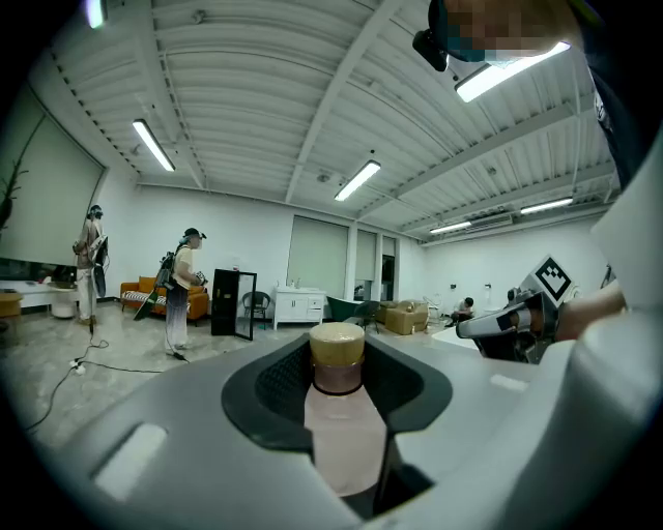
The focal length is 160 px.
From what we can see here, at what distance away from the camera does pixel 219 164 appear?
2.10m

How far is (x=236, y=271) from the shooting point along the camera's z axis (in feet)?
7.13

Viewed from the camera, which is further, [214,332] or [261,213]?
[261,213]

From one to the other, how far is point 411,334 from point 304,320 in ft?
7.25

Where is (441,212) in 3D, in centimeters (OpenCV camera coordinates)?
(268.6, -125.7, 332.3)

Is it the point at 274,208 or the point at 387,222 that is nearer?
the point at 274,208

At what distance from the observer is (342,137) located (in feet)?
5.53

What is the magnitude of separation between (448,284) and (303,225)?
474.8 cm

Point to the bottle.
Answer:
(341, 424)

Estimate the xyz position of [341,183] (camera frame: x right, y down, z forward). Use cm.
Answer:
(14.9, -148.8, 272.7)

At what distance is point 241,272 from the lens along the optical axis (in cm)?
217.0

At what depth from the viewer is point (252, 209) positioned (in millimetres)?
3100

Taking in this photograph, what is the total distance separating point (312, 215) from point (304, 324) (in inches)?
99.93

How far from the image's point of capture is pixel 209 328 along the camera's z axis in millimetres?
2091

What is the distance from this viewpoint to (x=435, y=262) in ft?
15.68

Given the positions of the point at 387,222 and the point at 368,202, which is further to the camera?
the point at 387,222

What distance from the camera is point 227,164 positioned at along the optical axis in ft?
6.97

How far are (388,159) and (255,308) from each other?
3467 mm
